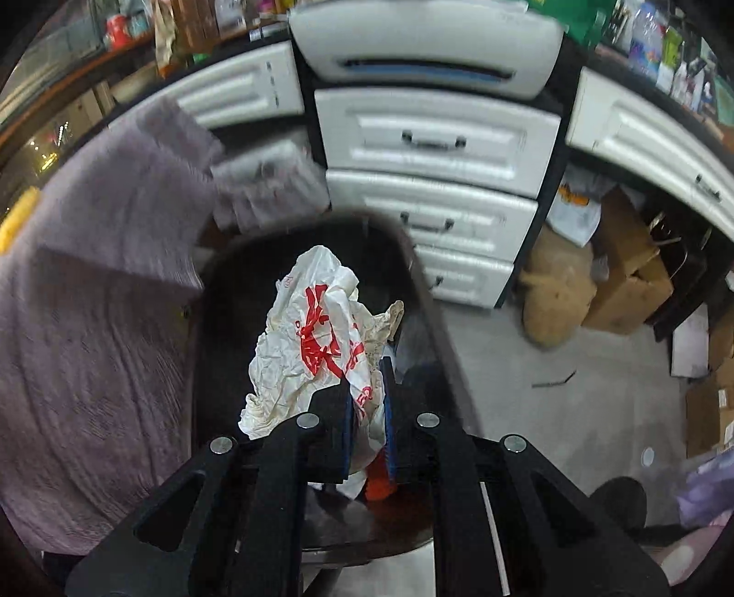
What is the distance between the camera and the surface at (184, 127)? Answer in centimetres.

21.6 cm

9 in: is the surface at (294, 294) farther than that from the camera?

no

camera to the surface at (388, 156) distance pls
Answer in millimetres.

493 mm

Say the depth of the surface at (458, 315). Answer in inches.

32.0 in

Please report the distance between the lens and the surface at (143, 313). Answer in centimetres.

16.7 cm

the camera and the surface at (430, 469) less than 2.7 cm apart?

no

